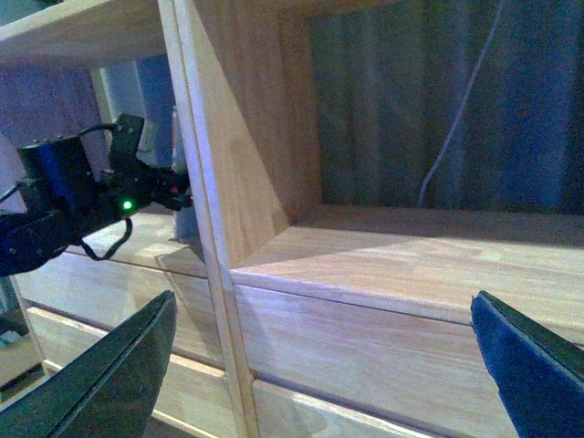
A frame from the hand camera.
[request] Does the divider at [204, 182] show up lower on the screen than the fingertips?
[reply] no
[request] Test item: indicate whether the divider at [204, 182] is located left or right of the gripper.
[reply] left
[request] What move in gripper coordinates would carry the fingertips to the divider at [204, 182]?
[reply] 11.0 cm to the left, then 10.1 cm down, then 31.3 cm forward
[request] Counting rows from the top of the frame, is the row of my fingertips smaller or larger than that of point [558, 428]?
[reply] smaller
